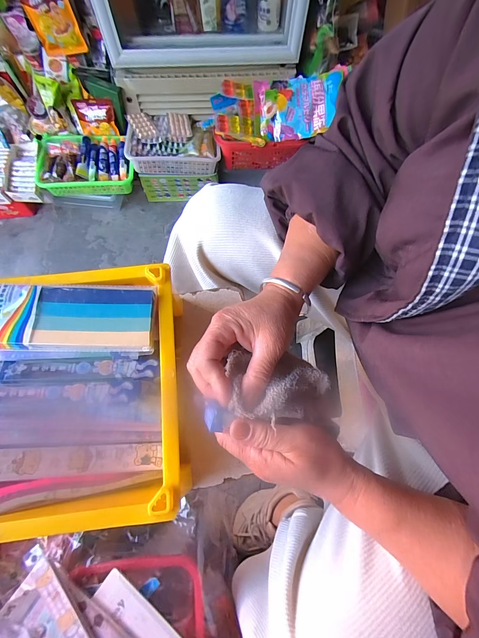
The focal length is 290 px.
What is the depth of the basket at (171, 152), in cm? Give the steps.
Edges: (124, 150), (220, 152)
Real size ≈ 29.8 cm
Apparent size = sqrt((220 - 124)^2 + (152 - 150)^2) = 96 px
Distance from the camera = focal length * real size / apparent size = 290 * 29.8 / 96 = 90.0 cm
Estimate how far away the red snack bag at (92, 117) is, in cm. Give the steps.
Edges: (71, 100), (119, 135)
Real size ≈ 18.2 cm
Apparent size = sqrt((119 - 71)^2 + (135 - 100)^2) = 59 px
Distance from the camera = focal length * real size / apparent size = 290 * 18.2 / 59 = 89.5 cm
